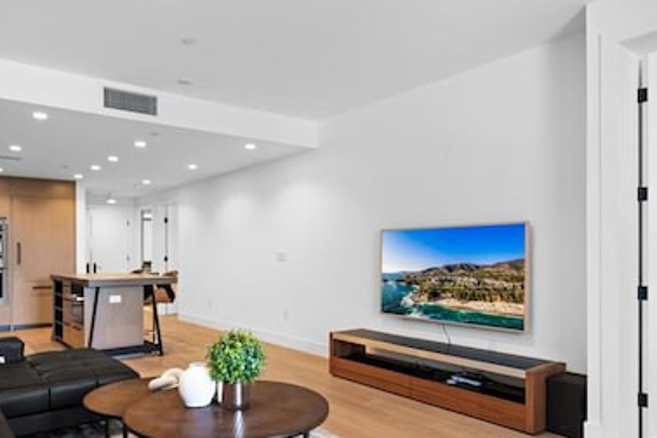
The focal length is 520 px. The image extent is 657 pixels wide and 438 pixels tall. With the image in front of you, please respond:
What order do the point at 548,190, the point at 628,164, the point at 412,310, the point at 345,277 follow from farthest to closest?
the point at 345,277, the point at 412,310, the point at 548,190, the point at 628,164

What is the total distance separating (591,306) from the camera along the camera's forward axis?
3.40 metres

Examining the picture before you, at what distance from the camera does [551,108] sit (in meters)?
4.12

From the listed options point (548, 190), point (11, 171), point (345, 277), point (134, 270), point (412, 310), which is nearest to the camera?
point (548, 190)

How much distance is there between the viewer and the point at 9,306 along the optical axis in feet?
25.1

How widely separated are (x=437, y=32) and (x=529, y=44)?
30.8 inches

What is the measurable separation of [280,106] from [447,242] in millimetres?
2333

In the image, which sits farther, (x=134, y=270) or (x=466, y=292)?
(x=134, y=270)

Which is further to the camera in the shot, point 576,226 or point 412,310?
point 412,310

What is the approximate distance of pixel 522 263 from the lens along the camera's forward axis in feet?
13.6

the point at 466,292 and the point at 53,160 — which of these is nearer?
the point at 466,292

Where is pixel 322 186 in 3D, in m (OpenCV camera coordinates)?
(-0.09, -0.37, 6.27)

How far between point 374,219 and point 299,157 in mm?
1601

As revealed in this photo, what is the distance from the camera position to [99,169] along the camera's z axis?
7.36 metres

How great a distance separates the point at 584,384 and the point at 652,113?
70.0 inches

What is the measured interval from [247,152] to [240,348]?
4.40 m

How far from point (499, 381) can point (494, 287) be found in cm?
75

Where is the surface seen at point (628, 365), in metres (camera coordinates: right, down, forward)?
(1.87, 0.94, 3.33)

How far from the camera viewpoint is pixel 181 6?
3332mm

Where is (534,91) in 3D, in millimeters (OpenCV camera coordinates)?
(1569, -963, 4232)

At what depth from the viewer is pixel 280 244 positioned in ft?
22.6

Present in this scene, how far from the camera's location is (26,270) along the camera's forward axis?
7.83 m

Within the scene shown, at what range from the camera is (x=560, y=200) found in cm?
403
